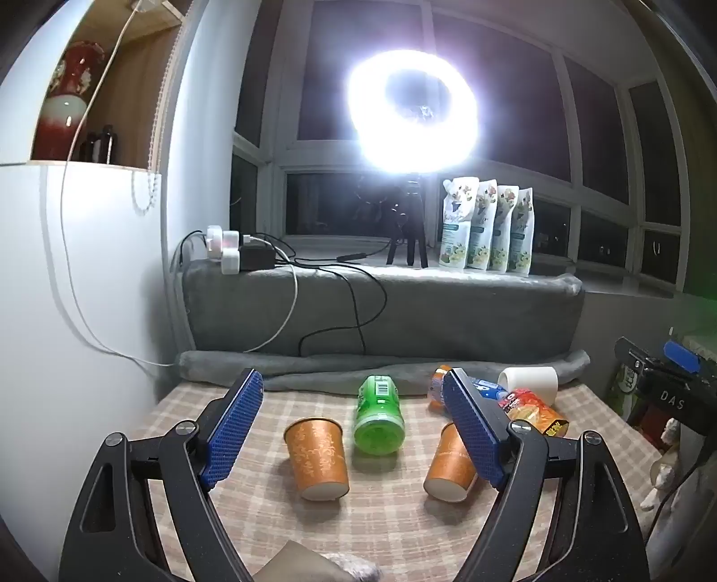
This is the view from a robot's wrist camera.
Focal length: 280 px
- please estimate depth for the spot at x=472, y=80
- The spot at x=472, y=80 lies at roughly 974 millimetres from the camera.
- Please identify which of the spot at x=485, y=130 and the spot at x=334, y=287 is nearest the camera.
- Between the spot at x=485, y=130 and the spot at x=334, y=287, the one more in the foreground is the spot at x=334, y=287.
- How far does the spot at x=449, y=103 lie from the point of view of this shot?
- Along the camera's viewing axis, the spot at x=449, y=103 is 462 millimetres out.
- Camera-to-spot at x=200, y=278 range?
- In camera coordinates, the spot at x=200, y=278 has a depth of 453 millimetres.
